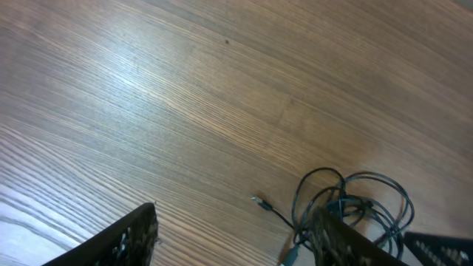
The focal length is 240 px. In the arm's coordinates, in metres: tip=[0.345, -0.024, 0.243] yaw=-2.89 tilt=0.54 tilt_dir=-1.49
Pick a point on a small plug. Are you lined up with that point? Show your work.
Small plug: at (267, 206)
Where the gripper would land: (218, 170)
Offset right in the picture ≈ 0.073 m
Offset up in the picture ≈ -0.053 m
Picture right, in the arm's axes = (cos(yaw), sin(yaw)) = (cos(-2.89), sin(-2.89)) = (-0.969, -0.249)
Picture up, in the arm's axes = (-sin(yaw), cos(yaw)) = (0.249, -0.969)
Move = offset right · picture right + offset up · picture up = 0.073 · (-0.969, -0.249) + (-0.053) · (0.249, -0.969) = (-0.084, 0.033) m
Goal = tip + move = (0.345, -0.024) + (-0.084, 0.033) = (0.261, 0.009) m
Length of the move = √((-0.084)² + 0.033²) = 0.090 m
Lined up (within 0.02 m)? 0.090 ≥ 0.02, so no
